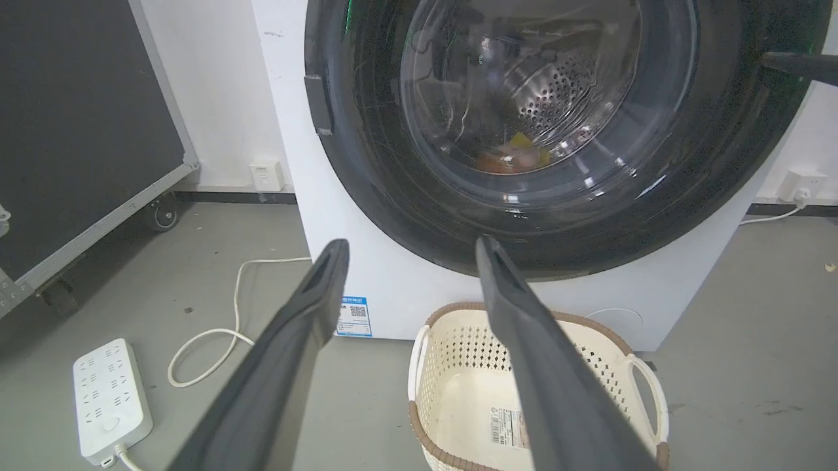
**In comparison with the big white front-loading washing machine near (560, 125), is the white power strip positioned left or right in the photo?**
Left.

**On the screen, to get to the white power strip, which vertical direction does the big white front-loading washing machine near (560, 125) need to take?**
Down.

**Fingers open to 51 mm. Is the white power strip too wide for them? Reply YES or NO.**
YES.

